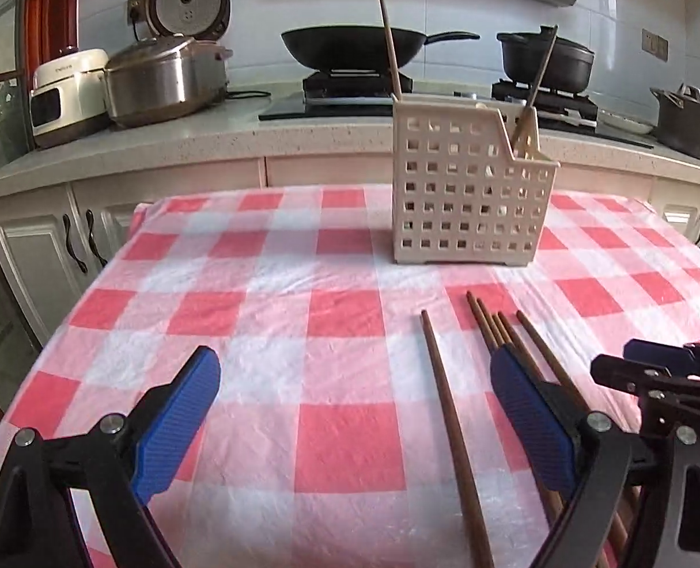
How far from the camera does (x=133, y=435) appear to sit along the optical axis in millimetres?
70

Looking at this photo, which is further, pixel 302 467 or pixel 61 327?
pixel 61 327

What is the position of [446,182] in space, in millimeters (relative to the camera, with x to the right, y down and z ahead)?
(80, -84, 279)

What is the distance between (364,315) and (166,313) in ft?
0.544

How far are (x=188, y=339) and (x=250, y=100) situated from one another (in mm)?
737

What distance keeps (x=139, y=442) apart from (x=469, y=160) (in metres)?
0.282

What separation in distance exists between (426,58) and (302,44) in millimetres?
491

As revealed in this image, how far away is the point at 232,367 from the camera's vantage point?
22.8 cm

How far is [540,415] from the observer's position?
0.081 meters

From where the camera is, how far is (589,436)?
6.6 centimetres

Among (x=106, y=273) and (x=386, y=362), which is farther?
(x=106, y=273)

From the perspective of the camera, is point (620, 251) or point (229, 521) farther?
point (620, 251)

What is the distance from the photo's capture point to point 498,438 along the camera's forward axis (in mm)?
178

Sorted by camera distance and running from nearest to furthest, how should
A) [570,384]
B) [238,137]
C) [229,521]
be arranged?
[229,521], [570,384], [238,137]

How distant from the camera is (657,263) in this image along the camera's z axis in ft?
1.044

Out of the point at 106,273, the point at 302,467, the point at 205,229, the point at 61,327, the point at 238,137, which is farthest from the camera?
the point at 238,137

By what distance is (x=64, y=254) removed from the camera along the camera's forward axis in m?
0.552

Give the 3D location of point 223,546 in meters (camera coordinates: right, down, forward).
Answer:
(-0.060, 0.128, 0.129)

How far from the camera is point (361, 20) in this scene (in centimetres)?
80.7

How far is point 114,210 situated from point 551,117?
0.892 metres

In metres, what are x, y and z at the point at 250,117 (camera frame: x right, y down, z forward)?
(-0.170, -0.278, 0.538)

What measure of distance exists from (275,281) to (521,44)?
716mm

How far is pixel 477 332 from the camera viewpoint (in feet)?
0.825
